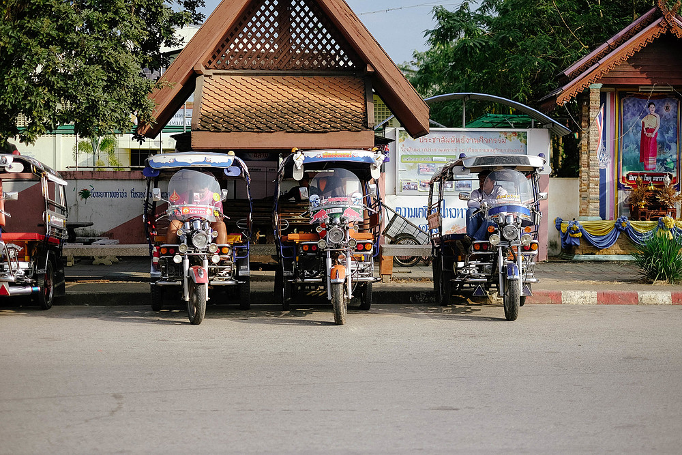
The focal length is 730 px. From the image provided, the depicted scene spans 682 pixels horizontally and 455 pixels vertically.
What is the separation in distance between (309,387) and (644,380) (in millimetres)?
2651

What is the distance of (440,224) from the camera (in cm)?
1062

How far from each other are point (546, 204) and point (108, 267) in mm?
9724

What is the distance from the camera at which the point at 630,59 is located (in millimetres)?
17094

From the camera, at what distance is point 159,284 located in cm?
895

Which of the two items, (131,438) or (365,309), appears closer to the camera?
(131,438)

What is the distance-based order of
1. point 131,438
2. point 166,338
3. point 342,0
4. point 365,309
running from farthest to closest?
point 342,0, point 365,309, point 166,338, point 131,438

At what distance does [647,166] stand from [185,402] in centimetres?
1521

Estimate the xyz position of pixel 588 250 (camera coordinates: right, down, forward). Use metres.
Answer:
(5.72, 0.54, 16.80)

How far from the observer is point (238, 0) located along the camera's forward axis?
1201cm

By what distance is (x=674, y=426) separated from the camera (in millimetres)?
4617

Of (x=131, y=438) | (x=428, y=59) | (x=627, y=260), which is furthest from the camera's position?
(x=428, y=59)

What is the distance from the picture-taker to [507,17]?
21469 mm

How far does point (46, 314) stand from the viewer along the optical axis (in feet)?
31.1

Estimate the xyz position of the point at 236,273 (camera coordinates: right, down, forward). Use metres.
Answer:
(-1.38, 0.61, 9.64)

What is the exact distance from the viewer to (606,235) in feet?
55.0

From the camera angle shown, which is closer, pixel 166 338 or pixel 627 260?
pixel 166 338

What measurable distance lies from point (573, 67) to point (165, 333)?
40.3 ft

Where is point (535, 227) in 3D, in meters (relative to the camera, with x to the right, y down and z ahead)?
(2.66, 0.00, 9.95)

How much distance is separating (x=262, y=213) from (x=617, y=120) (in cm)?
957

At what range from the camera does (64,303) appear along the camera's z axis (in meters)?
10.7

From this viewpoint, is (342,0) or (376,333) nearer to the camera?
(376,333)

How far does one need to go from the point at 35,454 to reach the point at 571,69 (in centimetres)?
1523
